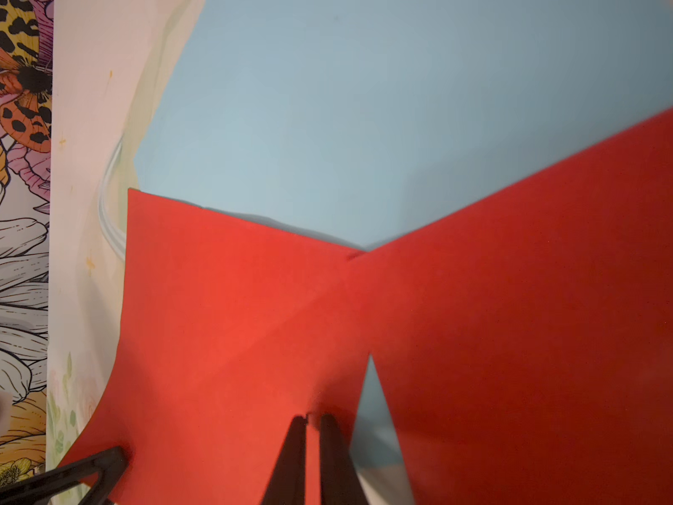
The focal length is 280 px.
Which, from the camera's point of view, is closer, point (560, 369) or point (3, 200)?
point (560, 369)

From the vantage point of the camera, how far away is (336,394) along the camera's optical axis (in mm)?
94

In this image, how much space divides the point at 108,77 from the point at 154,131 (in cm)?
9.4

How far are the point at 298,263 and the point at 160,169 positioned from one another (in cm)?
12.0

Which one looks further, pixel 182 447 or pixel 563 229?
pixel 182 447

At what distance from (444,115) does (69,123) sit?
0.35 metres

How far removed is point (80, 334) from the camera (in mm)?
255

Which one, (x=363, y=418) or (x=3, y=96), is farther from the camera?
(x=3, y=96)

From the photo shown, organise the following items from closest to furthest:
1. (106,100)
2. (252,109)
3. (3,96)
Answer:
(252,109) < (106,100) < (3,96)

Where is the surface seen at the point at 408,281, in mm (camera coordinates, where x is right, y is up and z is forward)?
(20, -8, 82)

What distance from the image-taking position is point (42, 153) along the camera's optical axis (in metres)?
0.33

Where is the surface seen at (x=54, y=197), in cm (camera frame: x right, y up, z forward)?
(-32.5, 5.9, 30.0)

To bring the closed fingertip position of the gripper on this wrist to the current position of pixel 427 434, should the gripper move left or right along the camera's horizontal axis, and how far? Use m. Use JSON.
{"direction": "right", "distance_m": 0.033}

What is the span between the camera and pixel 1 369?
0.34 metres

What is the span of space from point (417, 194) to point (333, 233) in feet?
0.10

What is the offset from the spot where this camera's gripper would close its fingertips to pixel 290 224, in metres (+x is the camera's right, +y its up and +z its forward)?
(-0.010, 0.064, 0.013)

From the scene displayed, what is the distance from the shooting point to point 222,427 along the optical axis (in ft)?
0.42

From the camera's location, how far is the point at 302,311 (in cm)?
10.0

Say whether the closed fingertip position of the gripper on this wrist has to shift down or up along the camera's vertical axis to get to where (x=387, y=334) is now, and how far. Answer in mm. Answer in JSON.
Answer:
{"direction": "up", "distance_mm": 31}

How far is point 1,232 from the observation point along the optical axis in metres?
0.32

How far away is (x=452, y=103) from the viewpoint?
76 millimetres

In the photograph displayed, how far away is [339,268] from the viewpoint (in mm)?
92

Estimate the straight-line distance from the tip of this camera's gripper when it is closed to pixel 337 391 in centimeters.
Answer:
1.3

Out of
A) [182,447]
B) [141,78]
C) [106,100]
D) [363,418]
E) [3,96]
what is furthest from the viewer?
[3,96]

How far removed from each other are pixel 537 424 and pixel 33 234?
1.728 ft

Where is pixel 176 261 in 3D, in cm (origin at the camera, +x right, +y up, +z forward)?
(-8.9, -0.5, 14.9)

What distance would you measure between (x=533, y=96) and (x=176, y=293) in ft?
0.53
